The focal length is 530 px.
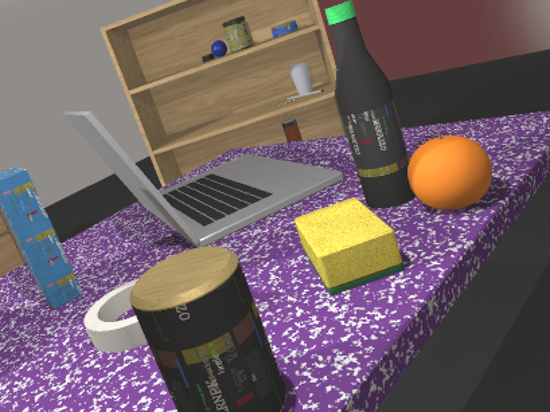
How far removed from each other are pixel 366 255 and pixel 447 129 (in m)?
0.434

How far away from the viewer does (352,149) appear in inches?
24.00

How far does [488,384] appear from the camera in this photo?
4.105ft

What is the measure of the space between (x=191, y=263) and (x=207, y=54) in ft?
5.334

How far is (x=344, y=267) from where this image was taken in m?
0.466

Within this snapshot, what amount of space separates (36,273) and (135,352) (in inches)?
8.49

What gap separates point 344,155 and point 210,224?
277mm

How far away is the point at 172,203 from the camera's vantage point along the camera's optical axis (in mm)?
874

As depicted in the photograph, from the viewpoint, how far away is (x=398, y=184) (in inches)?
23.79

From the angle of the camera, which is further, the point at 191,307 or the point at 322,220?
the point at 322,220

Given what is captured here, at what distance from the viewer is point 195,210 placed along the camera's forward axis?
0.800 metres

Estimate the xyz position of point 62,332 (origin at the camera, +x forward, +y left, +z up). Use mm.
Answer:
(568, 234, -139)

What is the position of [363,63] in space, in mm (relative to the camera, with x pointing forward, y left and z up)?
(568, -95, 154)

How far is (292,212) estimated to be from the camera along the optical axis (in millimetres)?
695

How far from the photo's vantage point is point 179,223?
0.655 m
